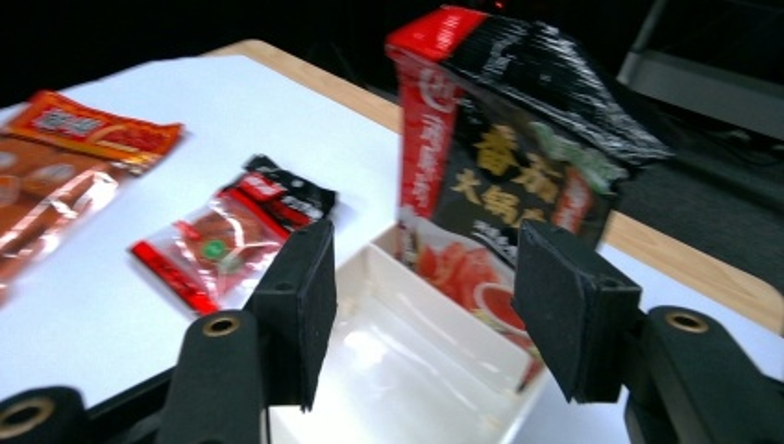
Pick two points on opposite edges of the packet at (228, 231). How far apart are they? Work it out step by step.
Actual size ≈ 15.2 cm
Endpoints: (171, 289), (289, 171)
Size in pixels = √((289 − 171)² + (289 − 171)²) = 167 px
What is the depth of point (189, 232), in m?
0.331
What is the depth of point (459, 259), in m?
0.236
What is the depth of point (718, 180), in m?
1.509
